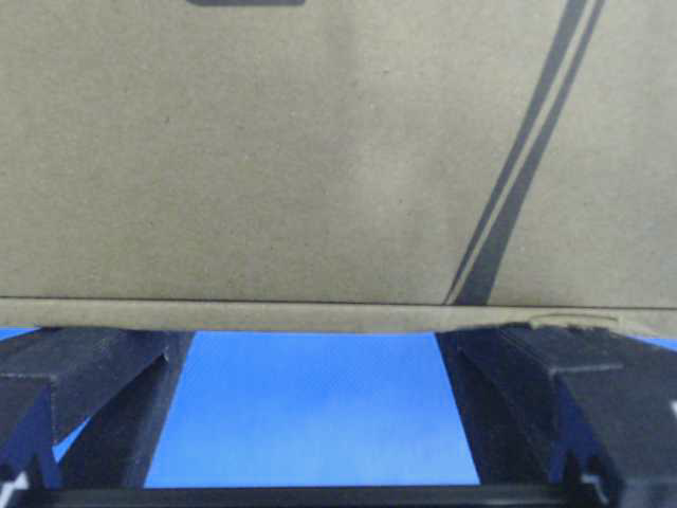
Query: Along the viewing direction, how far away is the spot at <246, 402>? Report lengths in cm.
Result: 20.8
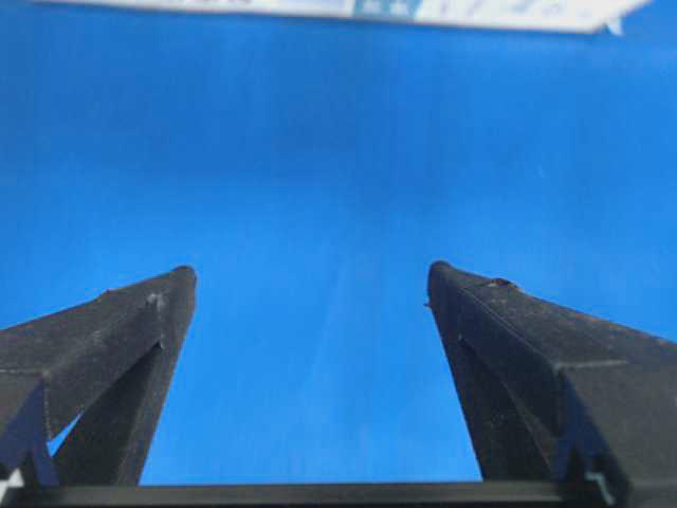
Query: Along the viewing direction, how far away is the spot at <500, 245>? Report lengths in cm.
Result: 24.3
